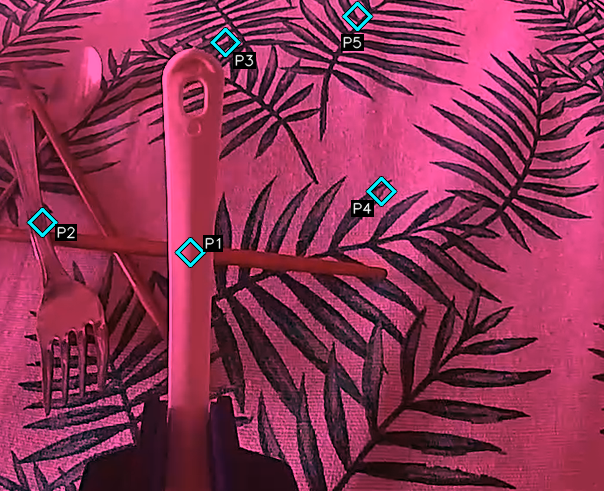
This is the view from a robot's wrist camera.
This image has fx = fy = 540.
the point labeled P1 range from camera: 131 mm
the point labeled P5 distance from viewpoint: 265 mm
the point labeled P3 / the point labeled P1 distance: 165 mm
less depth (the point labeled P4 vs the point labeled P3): the point labeled P4
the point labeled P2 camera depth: 204 mm
